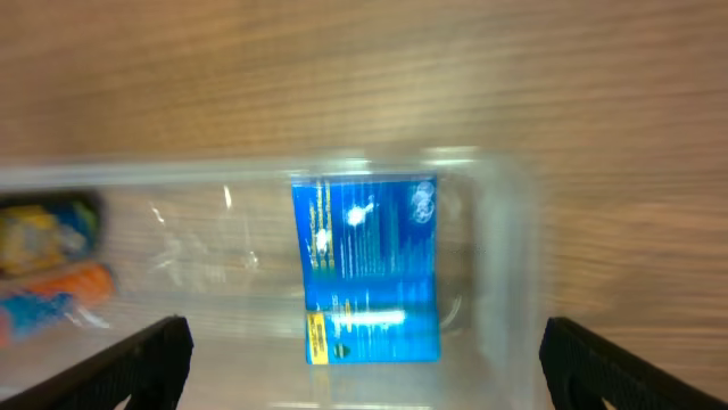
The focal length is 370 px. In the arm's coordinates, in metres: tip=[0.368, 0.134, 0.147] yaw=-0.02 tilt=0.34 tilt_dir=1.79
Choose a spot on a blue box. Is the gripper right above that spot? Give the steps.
Blue box: at (365, 216)
Where the gripper would land: (378, 245)
Gap right in the picture: about -0.007 m
Gap up in the picture: about 0.016 m
Picture right, in the arm's axes = (cos(yaw), sin(yaw)) = (cos(-0.02), sin(-0.02)) = (1.000, -0.020)
Picture up, in the arm's axes = (-sin(yaw), cos(yaw)) = (0.020, 1.000)
Move = gap right * picture right + gap up * picture up = -0.007 * (1.000, -0.020) + 0.016 * (0.020, 1.000) = (-0.007, 0.016) m
New position = tip + move = (0.368, 0.134) + (-0.007, 0.016) = (0.361, 0.150) m
Length of the move = sqrt((-0.007)^2 + 0.016^2) = 0.017 m
Lined up (within 0.02 m)? 0.017 < 0.02, so yes
